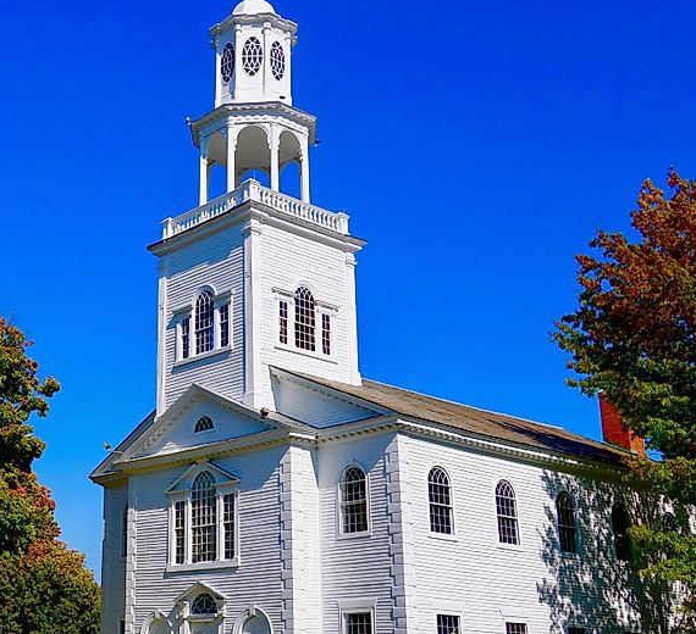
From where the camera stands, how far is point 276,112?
3489cm

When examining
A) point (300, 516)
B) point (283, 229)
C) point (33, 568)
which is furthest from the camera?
point (33, 568)

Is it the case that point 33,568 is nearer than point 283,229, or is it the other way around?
point 283,229

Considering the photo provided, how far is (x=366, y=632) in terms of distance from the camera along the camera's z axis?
2736cm

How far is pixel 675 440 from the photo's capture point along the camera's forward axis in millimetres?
29344

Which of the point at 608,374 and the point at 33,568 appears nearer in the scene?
the point at 608,374

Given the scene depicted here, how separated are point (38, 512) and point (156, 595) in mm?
4428

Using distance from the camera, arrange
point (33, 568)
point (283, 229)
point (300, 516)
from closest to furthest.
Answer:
1. point (300, 516)
2. point (283, 229)
3. point (33, 568)

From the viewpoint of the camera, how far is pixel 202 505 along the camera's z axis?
31020 millimetres

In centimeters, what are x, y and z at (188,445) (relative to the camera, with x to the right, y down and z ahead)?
(-485, 392, 3205)

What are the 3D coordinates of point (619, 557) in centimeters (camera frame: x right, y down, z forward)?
(850, 756, 3357)

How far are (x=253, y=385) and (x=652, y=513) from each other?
14.3 metres

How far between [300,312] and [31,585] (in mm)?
16674

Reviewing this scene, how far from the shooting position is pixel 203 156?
118 feet

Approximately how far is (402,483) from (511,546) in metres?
4.63

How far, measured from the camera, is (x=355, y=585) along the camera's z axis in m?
27.8

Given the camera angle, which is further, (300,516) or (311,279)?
(311,279)

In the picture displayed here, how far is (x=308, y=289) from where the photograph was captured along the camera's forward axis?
33967mm

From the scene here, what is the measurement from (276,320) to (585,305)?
31.7ft

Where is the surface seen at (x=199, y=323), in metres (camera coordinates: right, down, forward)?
(-4.77, 0.22, 33.94)

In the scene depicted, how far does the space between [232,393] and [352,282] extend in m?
6.06

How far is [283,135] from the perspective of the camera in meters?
35.4

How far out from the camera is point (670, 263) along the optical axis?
31.3 metres
